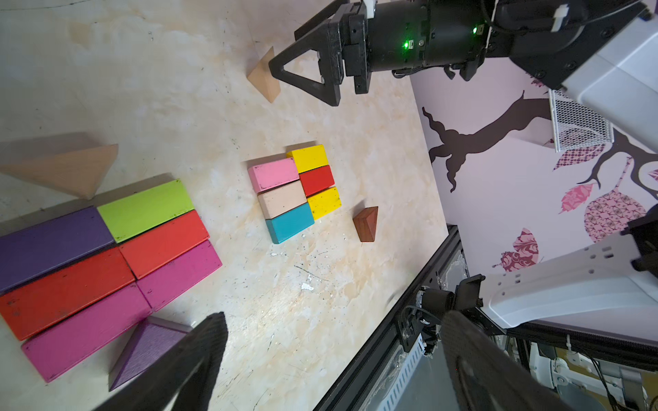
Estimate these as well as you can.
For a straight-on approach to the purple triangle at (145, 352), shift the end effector fourteen centimetres left and eight centimetres down.
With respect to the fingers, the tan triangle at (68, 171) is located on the left.
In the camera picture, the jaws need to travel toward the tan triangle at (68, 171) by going up.
